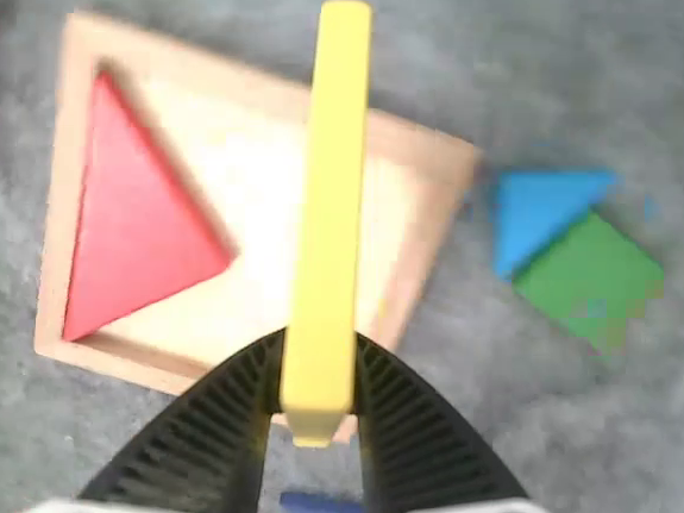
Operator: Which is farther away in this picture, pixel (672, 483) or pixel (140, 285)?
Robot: pixel (672, 483)
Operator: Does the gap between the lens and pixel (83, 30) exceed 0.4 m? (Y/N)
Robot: N
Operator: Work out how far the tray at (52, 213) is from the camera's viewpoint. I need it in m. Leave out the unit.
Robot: 0.175
